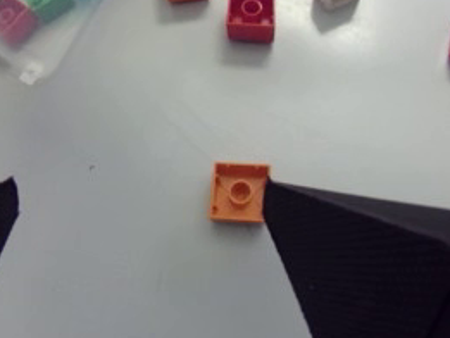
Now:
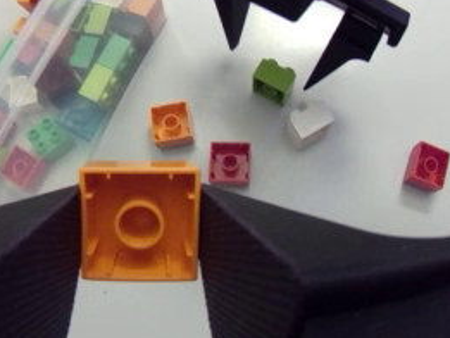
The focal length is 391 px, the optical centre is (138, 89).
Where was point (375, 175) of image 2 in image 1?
[416, 46]
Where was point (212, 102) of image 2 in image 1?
out of view
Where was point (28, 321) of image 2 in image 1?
on the gripper
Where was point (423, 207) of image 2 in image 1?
out of view
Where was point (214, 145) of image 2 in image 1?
out of view
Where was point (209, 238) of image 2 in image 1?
on the gripper
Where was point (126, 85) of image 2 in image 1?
out of view
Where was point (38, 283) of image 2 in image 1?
on the gripper
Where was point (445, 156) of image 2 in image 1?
out of view
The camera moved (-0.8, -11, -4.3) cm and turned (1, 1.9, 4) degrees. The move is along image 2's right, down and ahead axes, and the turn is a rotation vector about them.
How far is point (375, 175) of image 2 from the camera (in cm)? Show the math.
Same point in image 1: (416, 46)
Lens distortion: too large to triangulate
Depth: about 27.3 cm
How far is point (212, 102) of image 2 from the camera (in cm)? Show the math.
Same point in image 1: out of view, so can't triangulate
Depth: about 33.8 cm
